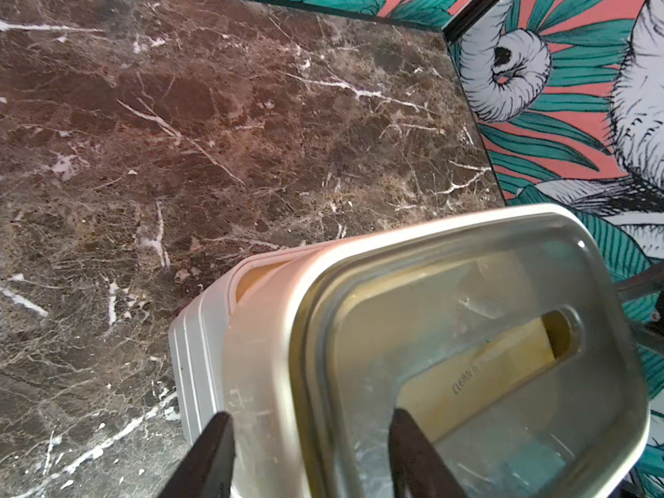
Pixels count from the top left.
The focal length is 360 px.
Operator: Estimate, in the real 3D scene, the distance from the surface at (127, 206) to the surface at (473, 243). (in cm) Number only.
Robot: 35.2
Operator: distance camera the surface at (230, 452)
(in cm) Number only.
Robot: 9.3
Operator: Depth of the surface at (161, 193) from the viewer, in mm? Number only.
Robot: 387
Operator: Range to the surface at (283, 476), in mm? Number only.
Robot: 101
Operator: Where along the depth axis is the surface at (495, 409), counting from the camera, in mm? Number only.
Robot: 147
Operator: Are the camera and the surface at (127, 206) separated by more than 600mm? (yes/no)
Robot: No
